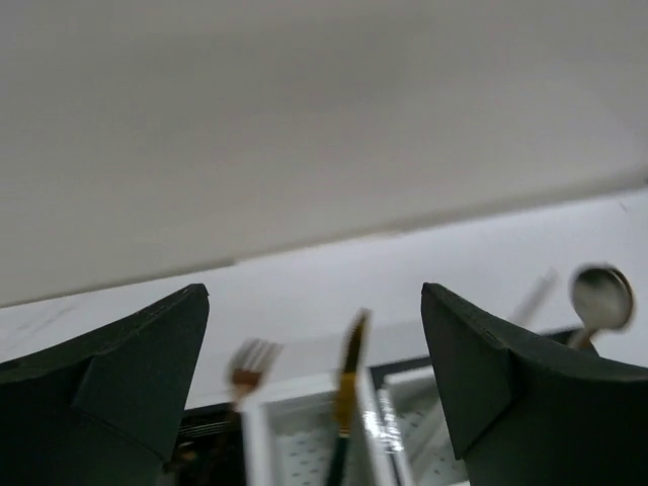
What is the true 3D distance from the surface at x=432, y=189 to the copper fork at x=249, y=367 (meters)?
0.324
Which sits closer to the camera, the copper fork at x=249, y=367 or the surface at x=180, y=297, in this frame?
surface at x=180, y=297
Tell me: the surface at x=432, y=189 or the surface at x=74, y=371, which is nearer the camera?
surface at x=74, y=371
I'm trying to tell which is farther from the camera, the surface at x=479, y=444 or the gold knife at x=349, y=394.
gold knife at x=349, y=394
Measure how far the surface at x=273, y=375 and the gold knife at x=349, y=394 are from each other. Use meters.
0.160
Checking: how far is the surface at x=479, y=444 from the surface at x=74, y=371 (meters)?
0.090
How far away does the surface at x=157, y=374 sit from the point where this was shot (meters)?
0.107
